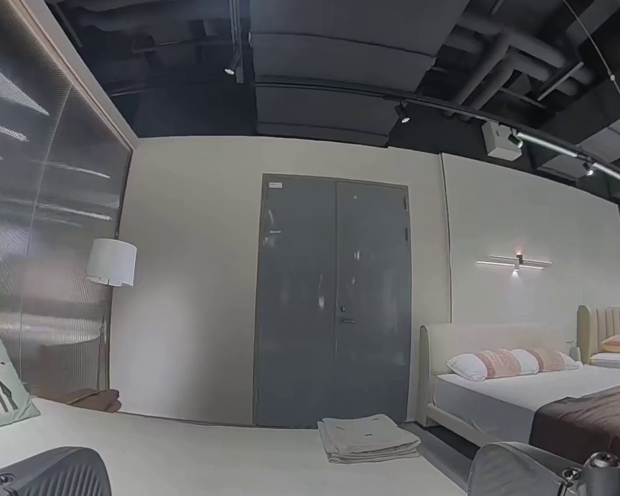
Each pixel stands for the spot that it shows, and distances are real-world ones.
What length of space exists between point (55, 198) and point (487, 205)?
4.03 m

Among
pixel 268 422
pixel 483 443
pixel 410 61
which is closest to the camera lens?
pixel 483 443

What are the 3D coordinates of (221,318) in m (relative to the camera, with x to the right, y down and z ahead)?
(-0.780, 0.613, 2.722)

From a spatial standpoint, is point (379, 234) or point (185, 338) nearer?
point (185, 338)

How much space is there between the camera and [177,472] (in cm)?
67.7

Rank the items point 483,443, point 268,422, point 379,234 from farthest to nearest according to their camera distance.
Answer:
point 379,234, point 268,422, point 483,443

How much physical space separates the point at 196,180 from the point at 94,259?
1.35 metres

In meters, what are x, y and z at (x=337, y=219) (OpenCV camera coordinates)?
(0.262, -0.273, 3.067)

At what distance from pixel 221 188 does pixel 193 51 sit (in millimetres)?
1671

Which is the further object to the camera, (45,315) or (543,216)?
(543,216)

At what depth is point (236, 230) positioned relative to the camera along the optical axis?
9.608 feet

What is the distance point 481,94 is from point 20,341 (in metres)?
4.64

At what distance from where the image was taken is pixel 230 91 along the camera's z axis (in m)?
3.31

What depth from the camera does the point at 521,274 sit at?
3157 mm

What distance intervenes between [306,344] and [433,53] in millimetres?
2569

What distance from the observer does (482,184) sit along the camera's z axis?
11.001 ft

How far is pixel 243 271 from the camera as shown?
2.85 meters

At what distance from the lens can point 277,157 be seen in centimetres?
314.9

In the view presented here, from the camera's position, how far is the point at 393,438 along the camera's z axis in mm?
929

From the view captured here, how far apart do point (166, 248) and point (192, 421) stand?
1600 mm

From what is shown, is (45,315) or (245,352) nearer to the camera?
(45,315)

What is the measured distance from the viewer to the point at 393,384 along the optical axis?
276.5 centimetres

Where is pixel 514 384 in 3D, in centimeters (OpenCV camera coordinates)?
(151.4, 94.6, 192.7)
